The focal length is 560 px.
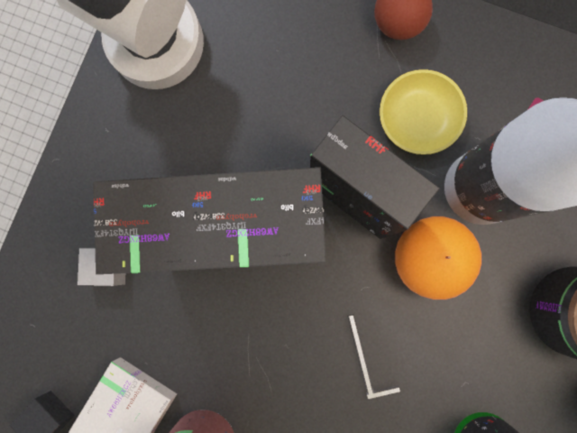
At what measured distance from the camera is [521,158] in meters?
0.386

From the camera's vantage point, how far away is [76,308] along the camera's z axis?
1.923 feet

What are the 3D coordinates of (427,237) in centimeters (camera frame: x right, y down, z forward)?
(12.5, 1.9, 51.3)

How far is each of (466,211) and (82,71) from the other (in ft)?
1.400

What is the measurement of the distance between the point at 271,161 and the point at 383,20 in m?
0.178

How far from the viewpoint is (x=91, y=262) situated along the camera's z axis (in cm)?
55.3

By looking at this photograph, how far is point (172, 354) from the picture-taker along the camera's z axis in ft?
1.898

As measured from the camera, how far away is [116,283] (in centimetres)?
56.0

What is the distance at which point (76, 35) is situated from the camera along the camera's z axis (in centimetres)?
146.6

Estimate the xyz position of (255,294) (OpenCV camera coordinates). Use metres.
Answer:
(-0.034, 0.080, 0.580)

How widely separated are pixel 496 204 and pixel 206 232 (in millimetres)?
241

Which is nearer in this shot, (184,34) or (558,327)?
(558,327)

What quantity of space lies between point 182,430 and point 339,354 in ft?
0.561

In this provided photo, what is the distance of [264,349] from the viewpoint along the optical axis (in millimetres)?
576

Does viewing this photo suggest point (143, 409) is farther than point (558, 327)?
Yes

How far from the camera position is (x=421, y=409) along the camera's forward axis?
56.5 cm

